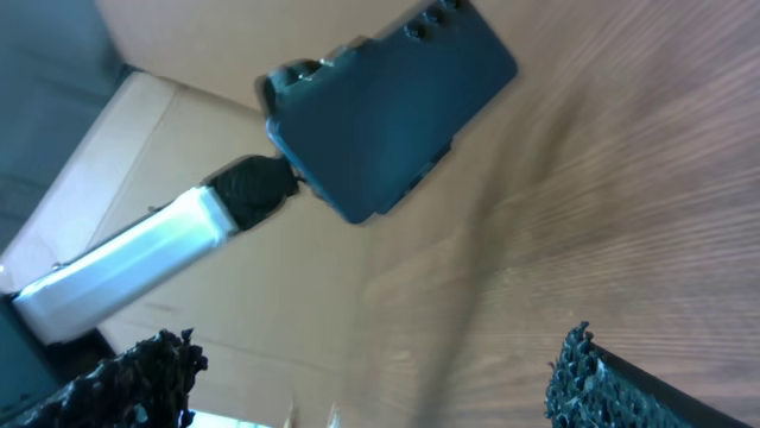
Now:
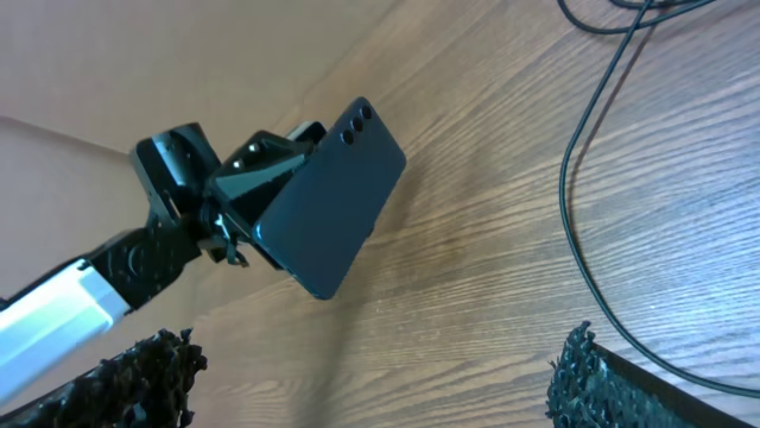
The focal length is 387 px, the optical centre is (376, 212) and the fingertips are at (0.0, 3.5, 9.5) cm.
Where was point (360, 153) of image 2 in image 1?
[438, 52]
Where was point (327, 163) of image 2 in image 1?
[382, 60]
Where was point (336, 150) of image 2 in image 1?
[400, 46]
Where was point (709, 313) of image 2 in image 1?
out of view
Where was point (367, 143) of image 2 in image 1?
[452, 40]
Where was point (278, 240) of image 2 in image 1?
[294, 141]
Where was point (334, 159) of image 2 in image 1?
[393, 56]
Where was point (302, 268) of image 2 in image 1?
[326, 179]
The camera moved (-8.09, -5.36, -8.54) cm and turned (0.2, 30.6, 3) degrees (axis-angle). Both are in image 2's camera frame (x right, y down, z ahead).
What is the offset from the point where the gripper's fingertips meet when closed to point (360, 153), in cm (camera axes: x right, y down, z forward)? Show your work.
In image 1: (438, 52)
Lens distortion: small
With the camera's turn undone = (438, 52) rotated by (-0.2, -30.6, -3) degrees = (214, 45)
Disparity in x = 214 - 360 = -146 px
Pixels from centre = 214 - 376 = -162 px
Depth = (focal length * move right - pixels from centre * move ahead) / disparity = (387 * (-8.09) - (-162) * (-8.54)) / (-146) = (-3130.83 - 1383.48) / (-146) = -4514.31 / (-146) = 30.9 cm
Right of the camera = (x - centre x) * depth / focal length = (360 - 376) * 30.9 / 387 = -1.3 cm
Down from the camera = (y - centre y) * depth / focal length = (153 - 212) * 30.9 / 387 = -4.7 cm
Offset = (right, down, depth) - fingertips = (-1.3, -4.7, 30.9) - (0.0, 3.5, 9.5) = (-1.3, -8.2, 21.4) cm
Would closing now pinch that exact spot? no
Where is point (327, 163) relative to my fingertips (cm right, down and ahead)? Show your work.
In image 1: (382, 60)
Lens distortion: small
With the camera's turn undone = (382, 60) rotated by (-0.2, -30.6, -3) degrees = (145, 44)
Disparity in x = 145 - 327 = -182 px
Pixels from centre = 145 - 376 = -231 px
Depth = (focal length * move right - pixels from centre * move ahead) / disparity = (387 * (-8.09) - (-231) * (-8.54)) / (-182) = (-3130.83 - 1972.74) / (-182) = -5103.57 / (-182) = 28.0 cm
Right of the camera = (x - centre x) * depth / focal length = (327 - 376) * 28.0 / 387 = -3.5 cm
Down from the camera = (y - centre y) * depth / focal length = (163 - 212) * 28.0 / 387 = -3.5 cm
Offset = (right, down, depth) - fingertips = (-3.5, -3.5, 28.0) - (0.0, 3.5, 9.5) = (-3.5, -7.0, 18.5) cm
Would closing now pinch that exact spot? no
